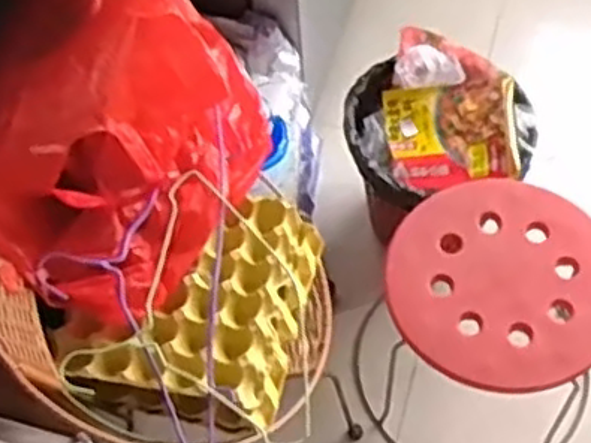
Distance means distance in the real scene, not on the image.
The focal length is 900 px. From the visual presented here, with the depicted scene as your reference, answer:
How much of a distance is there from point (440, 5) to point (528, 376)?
3.566 feet

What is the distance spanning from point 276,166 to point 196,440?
1.466 ft

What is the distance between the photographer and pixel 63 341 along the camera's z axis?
1.133 meters

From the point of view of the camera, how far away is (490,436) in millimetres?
1386

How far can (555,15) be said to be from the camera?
2.132 metres

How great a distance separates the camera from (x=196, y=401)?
1070 mm

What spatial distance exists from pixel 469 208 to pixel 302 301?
0.277 meters

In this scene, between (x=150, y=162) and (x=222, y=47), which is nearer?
(x=150, y=162)

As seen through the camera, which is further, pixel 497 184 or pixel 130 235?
pixel 497 184

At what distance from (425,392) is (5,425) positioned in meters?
0.655

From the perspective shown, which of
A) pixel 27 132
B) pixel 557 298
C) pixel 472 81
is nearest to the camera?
pixel 27 132

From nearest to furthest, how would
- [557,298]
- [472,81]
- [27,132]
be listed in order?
[27,132], [557,298], [472,81]

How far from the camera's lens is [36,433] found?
1.036m

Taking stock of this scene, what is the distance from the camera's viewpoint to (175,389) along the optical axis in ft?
3.476

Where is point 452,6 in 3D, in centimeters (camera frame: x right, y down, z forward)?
(35.1, -48.0, 199.6)

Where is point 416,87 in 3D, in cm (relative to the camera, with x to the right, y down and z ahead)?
(19.3, -21.3, 142.0)

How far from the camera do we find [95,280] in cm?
108.4

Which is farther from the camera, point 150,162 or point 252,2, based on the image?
point 252,2

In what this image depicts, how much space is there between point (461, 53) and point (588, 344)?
0.543 meters

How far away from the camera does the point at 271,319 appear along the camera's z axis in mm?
1141

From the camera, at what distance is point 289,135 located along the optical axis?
4.609 feet

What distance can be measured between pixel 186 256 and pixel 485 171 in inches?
19.41

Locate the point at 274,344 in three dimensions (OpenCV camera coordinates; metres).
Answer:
(-0.026, 0.156, 1.131)
